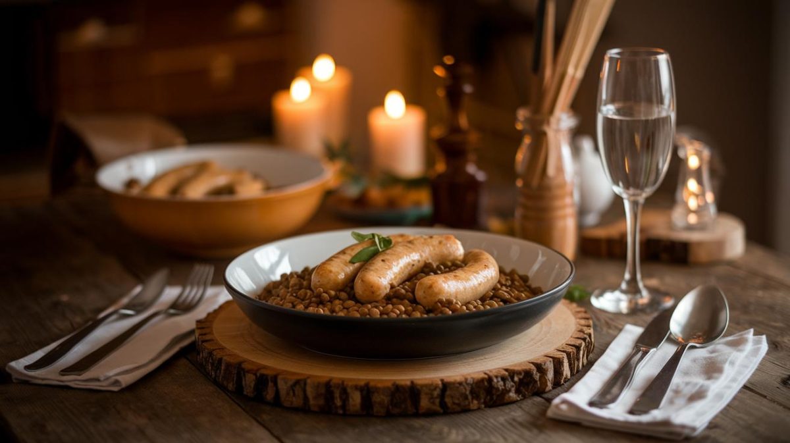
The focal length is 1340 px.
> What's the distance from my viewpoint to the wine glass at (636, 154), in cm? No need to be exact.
Around 112 cm
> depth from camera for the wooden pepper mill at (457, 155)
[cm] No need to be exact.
Around 138 cm
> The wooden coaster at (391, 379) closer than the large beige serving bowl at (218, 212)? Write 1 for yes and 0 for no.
1
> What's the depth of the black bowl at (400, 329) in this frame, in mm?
Around 965 mm
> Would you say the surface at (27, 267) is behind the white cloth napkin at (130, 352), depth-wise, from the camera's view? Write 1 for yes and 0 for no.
1
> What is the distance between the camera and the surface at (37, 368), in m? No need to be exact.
Around 1.05 m
